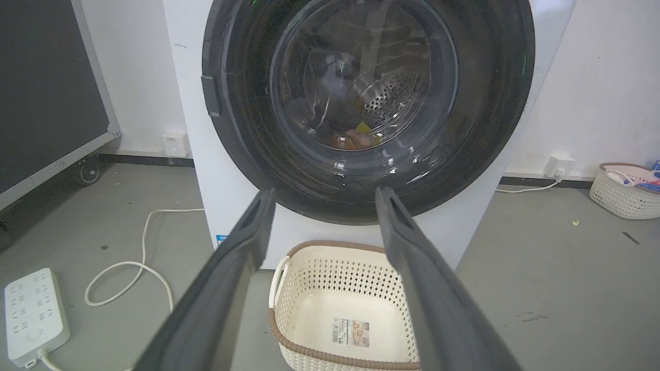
The depth at point (x=317, y=356) is 375 mm.
Measured from the camera, the closer of point (x=105, y=69) and point (x=591, y=191) is point (x=105, y=69).
The depth at point (x=362, y=327) is 565 mm.
The distance from point (x=591, y=191) to point (x=243, y=96) is 1508 mm.
Comparing point (x=573, y=108) with point (x=334, y=317), the object at greater depth is point (x=573, y=108).
The estimated depth of point (x=243, y=96) from the camera is 407 mm.
